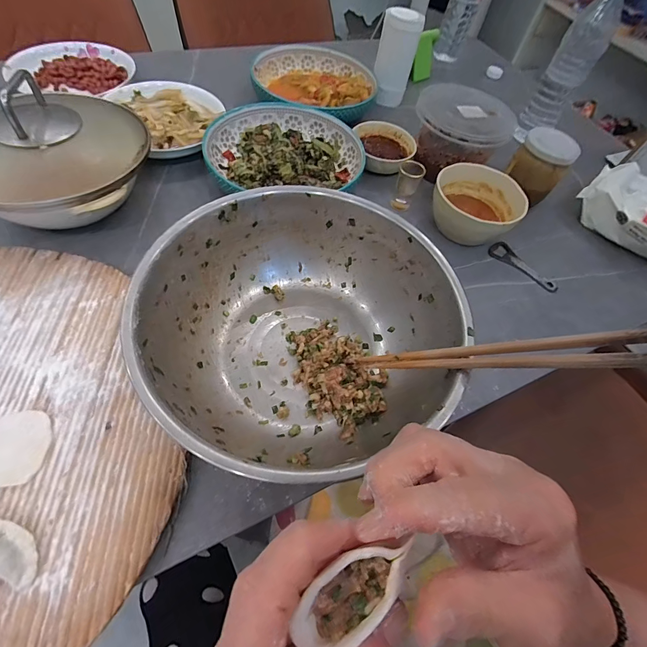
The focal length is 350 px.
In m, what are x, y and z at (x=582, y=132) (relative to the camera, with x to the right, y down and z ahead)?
(0.509, -0.375, 0.679)

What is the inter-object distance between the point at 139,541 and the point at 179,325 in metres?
0.17

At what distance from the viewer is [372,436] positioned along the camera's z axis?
0.952 feet

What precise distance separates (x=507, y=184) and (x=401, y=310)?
26.4 centimetres

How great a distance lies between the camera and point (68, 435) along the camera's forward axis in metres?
0.28

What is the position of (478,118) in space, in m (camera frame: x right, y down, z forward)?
(0.224, -0.295, 0.498)

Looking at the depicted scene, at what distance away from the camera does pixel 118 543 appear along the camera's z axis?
25.0 cm

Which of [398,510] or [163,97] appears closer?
[398,510]

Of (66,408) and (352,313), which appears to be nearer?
(66,408)

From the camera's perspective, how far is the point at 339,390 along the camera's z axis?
1.058ft

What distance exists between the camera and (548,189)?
494 millimetres

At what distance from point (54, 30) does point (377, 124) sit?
85.3 cm

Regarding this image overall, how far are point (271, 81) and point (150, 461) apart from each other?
0.65 metres

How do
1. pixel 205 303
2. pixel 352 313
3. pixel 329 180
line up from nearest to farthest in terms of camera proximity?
pixel 205 303, pixel 352 313, pixel 329 180

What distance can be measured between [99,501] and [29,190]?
29.7 cm

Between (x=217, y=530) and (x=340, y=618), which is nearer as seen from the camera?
(x=340, y=618)

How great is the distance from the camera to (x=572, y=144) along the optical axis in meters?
0.48

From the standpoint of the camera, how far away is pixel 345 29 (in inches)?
74.20

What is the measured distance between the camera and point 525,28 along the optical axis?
146.4cm

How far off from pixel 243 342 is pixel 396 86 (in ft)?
1.88

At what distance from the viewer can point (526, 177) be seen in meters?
0.50

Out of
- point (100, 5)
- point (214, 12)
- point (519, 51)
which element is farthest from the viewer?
point (519, 51)

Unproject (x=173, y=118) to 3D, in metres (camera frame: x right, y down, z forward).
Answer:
(-0.218, -0.297, 0.501)
